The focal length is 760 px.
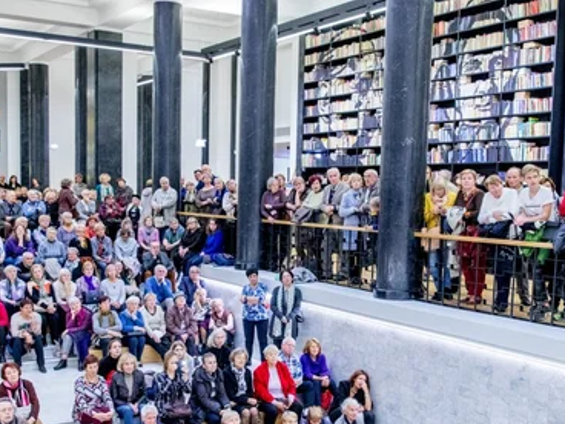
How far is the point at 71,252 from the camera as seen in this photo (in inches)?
379

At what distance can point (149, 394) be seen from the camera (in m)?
7.23

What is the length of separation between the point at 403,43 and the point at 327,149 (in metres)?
5.63

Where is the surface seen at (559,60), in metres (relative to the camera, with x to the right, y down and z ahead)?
(3.25, -1.77, 9.17)

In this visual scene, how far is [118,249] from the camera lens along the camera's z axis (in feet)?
33.9

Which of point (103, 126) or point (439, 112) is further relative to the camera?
point (103, 126)

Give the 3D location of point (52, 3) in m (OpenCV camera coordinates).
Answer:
(-4.27, -3.85, 14.42)

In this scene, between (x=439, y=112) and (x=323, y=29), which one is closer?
(x=439, y=112)

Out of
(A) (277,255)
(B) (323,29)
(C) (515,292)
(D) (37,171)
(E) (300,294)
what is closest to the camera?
(C) (515,292)

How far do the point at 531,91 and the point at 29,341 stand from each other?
6.71m

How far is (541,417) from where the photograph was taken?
5.94 m

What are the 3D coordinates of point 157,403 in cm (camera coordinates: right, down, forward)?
(-118, 181, 711)

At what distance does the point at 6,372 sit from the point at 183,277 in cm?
395

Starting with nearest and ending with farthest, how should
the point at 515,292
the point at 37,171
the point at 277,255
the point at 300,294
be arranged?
the point at 515,292 < the point at 300,294 < the point at 277,255 < the point at 37,171

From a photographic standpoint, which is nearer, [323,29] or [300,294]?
[300,294]

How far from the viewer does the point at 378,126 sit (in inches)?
475

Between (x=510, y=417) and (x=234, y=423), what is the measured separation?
2.34 m

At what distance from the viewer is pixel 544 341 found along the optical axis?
5.91 meters

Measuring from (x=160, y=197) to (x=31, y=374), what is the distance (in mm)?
3842

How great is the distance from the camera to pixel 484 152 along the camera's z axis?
10083 mm

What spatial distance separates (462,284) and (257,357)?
2.81 meters

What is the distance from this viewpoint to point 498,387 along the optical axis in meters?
6.30

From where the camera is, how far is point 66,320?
341 inches
